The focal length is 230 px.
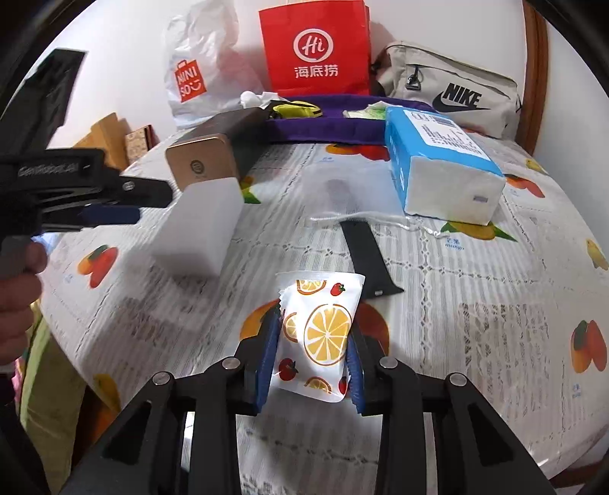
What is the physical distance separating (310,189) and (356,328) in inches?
6.02

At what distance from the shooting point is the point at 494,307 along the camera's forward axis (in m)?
0.118

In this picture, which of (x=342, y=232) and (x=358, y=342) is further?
(x=342, y=232)

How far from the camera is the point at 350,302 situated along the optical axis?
10.7 centimetres

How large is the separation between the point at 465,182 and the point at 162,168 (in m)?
0.413

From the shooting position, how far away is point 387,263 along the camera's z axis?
5.95 inches

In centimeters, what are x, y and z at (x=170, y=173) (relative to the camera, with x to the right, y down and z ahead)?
(-21.0, -12.9, 29.3)

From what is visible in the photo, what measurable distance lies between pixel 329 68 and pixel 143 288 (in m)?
0.518

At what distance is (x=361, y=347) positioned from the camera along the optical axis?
8.5cm

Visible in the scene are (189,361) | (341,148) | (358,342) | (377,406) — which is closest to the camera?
(377,406)

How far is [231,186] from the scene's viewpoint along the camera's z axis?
0.177 meters

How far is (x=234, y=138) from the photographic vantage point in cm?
20.3

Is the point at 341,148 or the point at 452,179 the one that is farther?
the point at 341,148

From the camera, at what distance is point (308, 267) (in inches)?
6.07

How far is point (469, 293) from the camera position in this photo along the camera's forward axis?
12.8cm

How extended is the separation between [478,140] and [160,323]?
550 mm

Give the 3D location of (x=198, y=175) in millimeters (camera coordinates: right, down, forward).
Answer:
(-118, -89, 219)

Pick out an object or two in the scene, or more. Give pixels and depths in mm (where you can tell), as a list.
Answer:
- red bag (316, 49)
- white fruit-print packet (319, 331): 103 mm
- black strap (367, 259): 153 mm
- blue tissue pack (437, 163): 142 mm
